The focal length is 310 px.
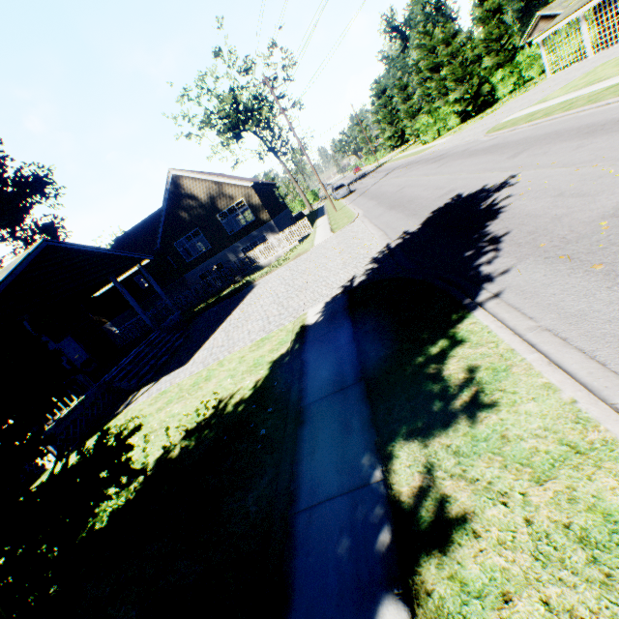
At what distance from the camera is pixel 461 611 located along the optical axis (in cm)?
210

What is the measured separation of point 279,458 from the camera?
4.54 metres

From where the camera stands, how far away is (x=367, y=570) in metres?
2.62

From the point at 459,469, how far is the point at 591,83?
22353 mm

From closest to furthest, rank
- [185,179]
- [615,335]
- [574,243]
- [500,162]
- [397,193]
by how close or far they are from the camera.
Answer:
[615,335], [574,243], [500,162], [397,193], [185,179]

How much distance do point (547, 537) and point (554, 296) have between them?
3.30 metres

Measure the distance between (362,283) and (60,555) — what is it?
7482 mm

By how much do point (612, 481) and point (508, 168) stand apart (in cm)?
1153

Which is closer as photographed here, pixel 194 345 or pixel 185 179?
pixel 194 345

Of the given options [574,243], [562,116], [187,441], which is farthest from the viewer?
[562,116]

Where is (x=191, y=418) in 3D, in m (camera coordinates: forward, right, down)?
(7.41, -2.84, 2.60)

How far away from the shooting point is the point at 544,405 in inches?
118

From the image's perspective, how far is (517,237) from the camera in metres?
6.29

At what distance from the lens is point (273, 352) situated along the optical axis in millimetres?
8109

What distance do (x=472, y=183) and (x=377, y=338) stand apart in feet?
30.8

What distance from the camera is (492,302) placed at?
4.97 metres

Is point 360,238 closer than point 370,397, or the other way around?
point 370,397

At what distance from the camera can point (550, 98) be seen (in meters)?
18.6

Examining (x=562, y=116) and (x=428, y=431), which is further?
(x=562, y=116)

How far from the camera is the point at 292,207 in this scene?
6612cm

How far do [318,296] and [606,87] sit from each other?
49.4 ft

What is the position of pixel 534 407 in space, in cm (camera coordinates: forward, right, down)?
(302, 220, 96)

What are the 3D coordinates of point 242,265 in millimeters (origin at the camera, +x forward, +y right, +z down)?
(26719, -5803, -3799)
